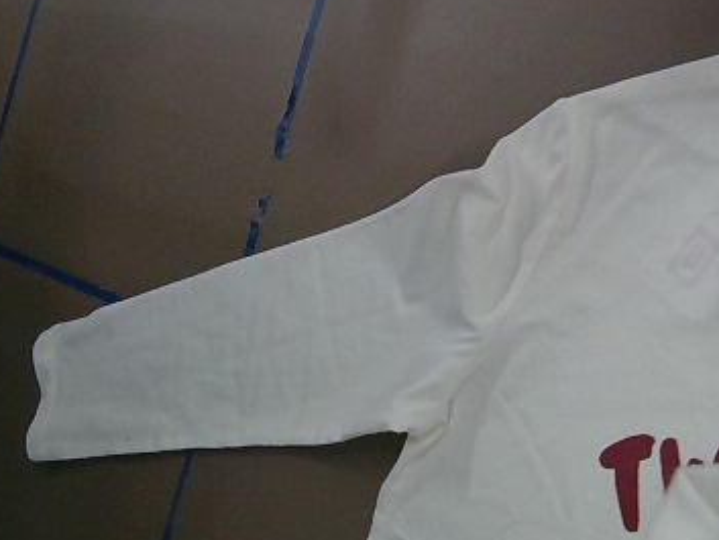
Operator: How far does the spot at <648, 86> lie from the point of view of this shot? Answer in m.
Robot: roughly 0.503 m
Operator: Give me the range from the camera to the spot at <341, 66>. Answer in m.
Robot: roughly 0.668 m
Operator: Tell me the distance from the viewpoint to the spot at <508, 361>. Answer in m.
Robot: roughly 0.529 m
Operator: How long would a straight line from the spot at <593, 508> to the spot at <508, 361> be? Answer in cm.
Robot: roughly 9.7 cm
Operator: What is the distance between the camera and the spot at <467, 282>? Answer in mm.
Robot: roughly 559 mm
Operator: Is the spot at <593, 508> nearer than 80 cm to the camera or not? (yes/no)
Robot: yes
